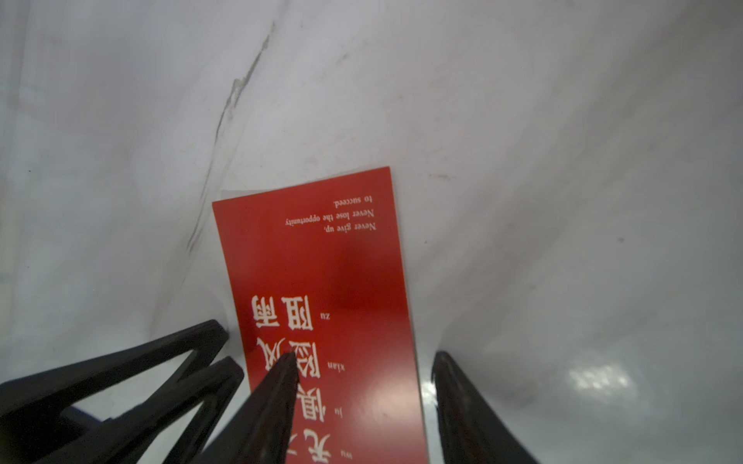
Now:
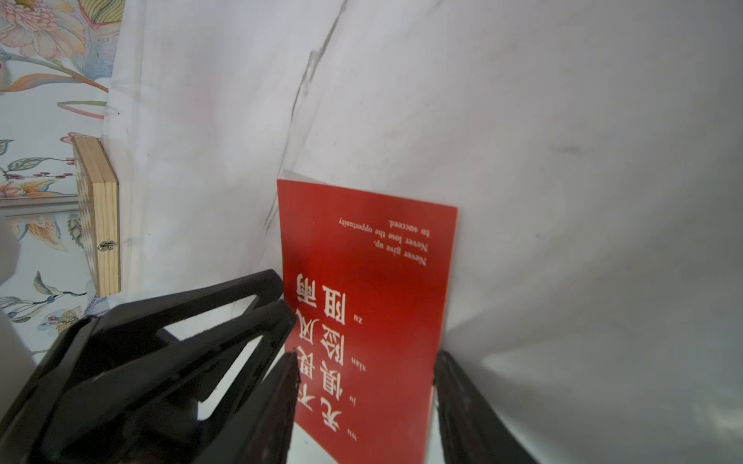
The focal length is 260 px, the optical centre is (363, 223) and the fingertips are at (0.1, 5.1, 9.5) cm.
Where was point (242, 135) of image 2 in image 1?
[158, 155]
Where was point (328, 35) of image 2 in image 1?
[252, 67]
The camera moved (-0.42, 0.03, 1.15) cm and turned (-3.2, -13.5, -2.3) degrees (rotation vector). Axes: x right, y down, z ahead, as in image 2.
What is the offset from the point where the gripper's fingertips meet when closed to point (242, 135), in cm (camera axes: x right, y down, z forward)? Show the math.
Same point in image 1: (158, 155)
Lens distortion: small
With the camera's turn undone = (158, 155) rotated by (3.2, 13.5, 2.3) degrees = (244, 144)
Shift in y = 144 - 135 = 9 px, too small to triangulate
Depth: about 15.9 cm
Right of the camera: about -7.4 cm
Down from the camera: about -5.0 cm
From the fingertips = (right, down, depth) - fingertips = (-7.4, -5.0, 15.9) - (0.1, 5.1, 9.5) = (-7.5, -10.1, 6.4) cm
Between the fingers? no
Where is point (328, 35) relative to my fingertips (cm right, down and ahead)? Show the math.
Same point in image 1: (252, 67)
Lens distortion: small
With the camera's turn undone = (252, 67) rotated by (3.2, 13.5, 2.3) degrees = (323, 55)
Shift in y = 55 - 35 = 20 px
Pixels from centre = 55 - 223 = -168 px
Depth = (focal length * move down - pixels from centre * move ahead) / shift = (260 * 0.03 - (-168) * 1.15) / 20 = (7.8 - (-193.2)) / 20 = 201 / 20 = 10.1 cm
Right of the camera: about -1.3 cm
Down from the camera: about -6.8 cm
From the fingertips = (right, down, depth) - fingertips = (-1.3, -6.8, 10.1) - (0.1, 5.1, 9.5) = (-1.4, -11.9, 0.6) cm
Between the fingers? no
